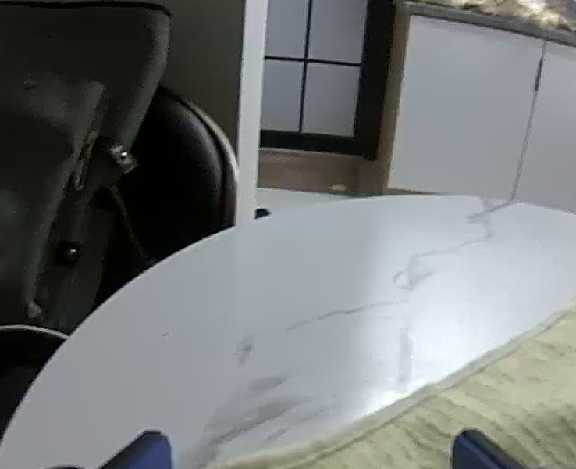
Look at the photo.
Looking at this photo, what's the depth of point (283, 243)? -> 360 mm
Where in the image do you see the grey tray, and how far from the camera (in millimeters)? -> I'd need a view that shows the grey tray, and this one doesn't.
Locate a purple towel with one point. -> I can't answer that: there isn't a purple towel in the photo.
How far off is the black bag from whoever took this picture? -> 547 mm
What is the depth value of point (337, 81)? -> 2506 mm
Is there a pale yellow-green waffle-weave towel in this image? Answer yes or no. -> yes
